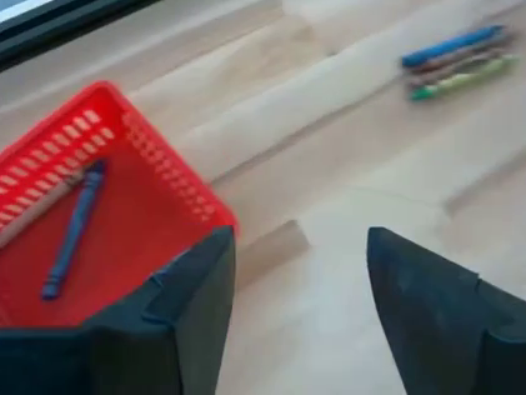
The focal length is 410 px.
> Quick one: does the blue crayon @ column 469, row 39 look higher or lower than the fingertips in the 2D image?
higher
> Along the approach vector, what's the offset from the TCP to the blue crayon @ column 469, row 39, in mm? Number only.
230
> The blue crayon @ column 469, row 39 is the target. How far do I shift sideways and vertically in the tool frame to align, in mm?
145 to the right, 47 up
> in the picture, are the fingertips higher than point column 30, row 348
yes
